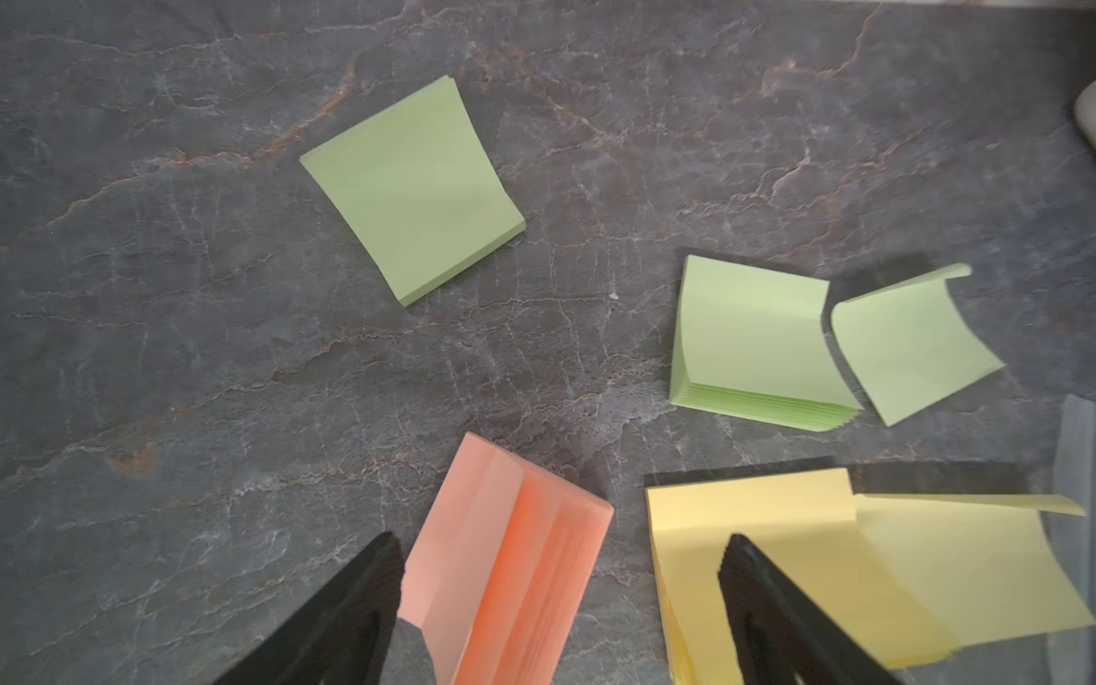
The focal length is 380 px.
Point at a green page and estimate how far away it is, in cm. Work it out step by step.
Location: (405, 174)
Edge pixels: (354, 231), (486, 154)
Apparent size = sqrt((486 - 354)**2 + (231 - 154)**2) = 153 px
Actual size ~ 7.4 cm
Distance from the camera = focal length * actual size / apparent size = 380 * 7.4 / 153 = 18.4 cm
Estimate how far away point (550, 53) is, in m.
0.232
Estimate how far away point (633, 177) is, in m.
0.219
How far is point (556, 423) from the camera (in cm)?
19.0
